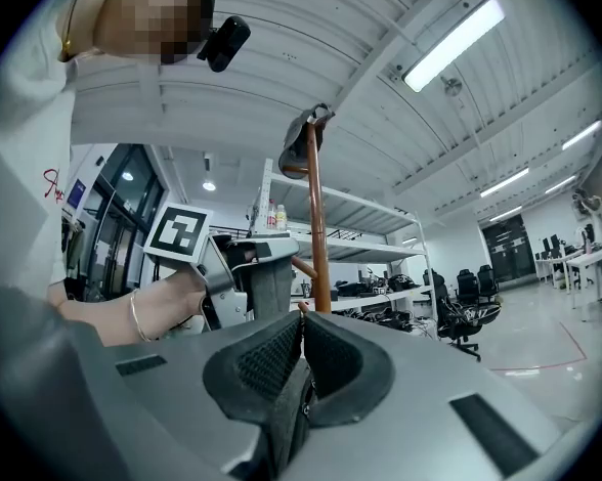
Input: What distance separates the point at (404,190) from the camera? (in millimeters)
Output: 2481
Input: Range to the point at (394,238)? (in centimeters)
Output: 216.2
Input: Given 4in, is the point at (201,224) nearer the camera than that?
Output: no
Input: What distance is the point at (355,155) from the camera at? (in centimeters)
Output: 198.7
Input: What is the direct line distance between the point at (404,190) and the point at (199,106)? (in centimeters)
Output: 338.3
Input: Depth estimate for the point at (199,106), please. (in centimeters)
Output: 117.1
